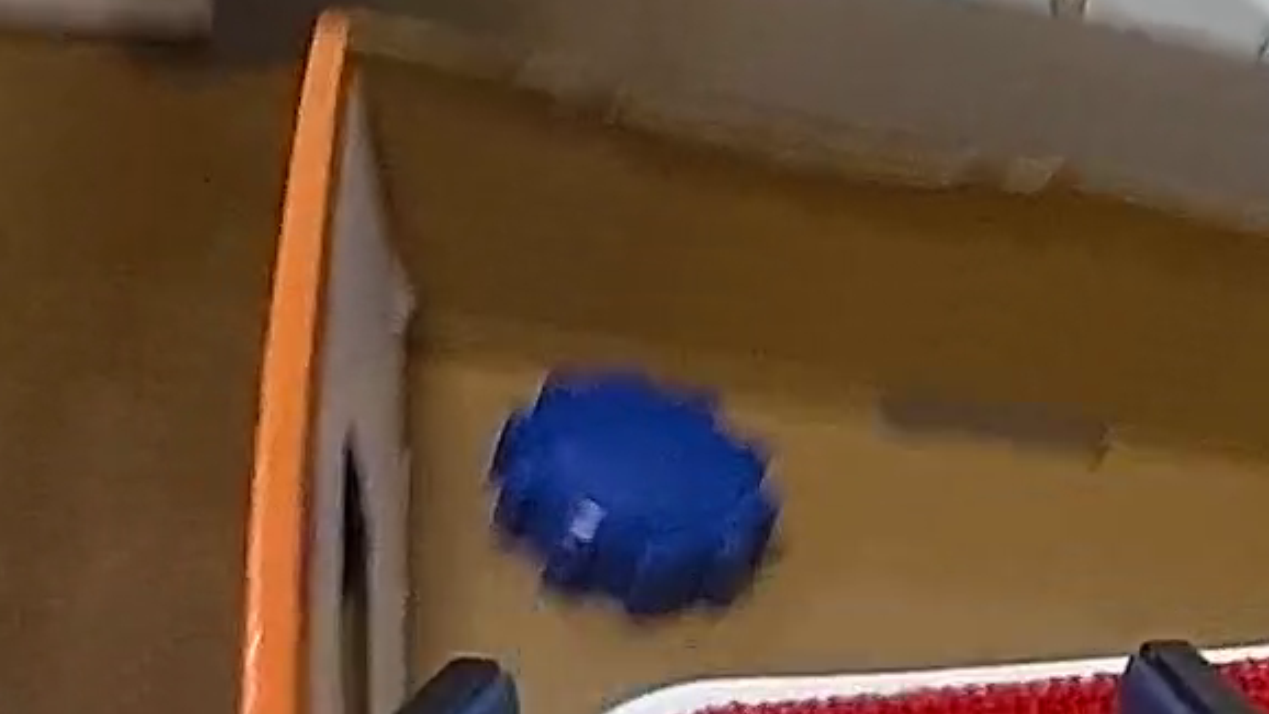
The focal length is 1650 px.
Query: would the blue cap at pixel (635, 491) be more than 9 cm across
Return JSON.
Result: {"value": false}
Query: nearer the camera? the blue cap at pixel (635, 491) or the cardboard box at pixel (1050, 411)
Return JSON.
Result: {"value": "blue cap"}
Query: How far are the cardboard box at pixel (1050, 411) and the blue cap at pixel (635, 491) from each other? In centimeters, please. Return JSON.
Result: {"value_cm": 11.8}
